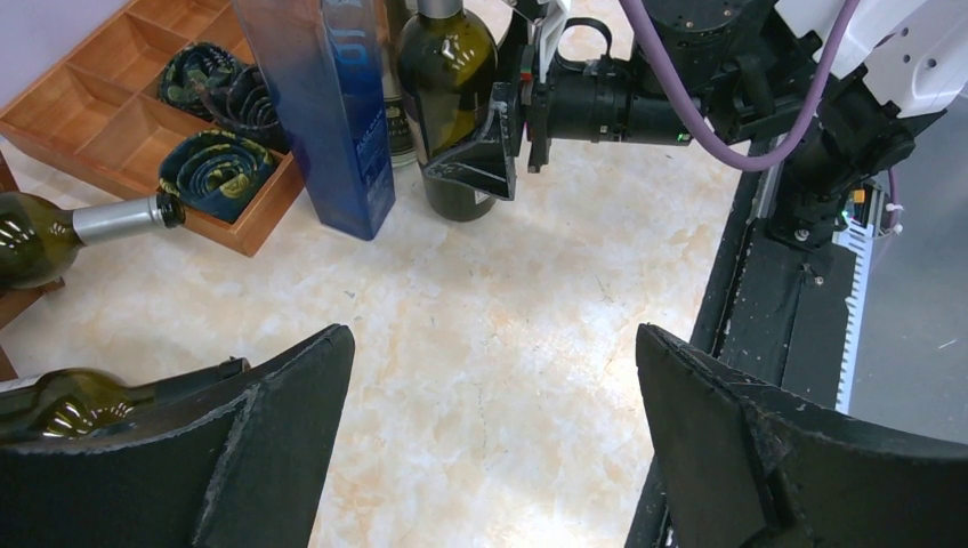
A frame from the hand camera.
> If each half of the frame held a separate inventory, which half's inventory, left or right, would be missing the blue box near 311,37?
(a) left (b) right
(b) right
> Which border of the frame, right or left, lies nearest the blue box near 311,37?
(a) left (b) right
(a) left
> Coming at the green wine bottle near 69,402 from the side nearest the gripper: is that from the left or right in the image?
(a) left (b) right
(b) right
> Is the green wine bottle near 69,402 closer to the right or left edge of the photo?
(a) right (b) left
(b) left
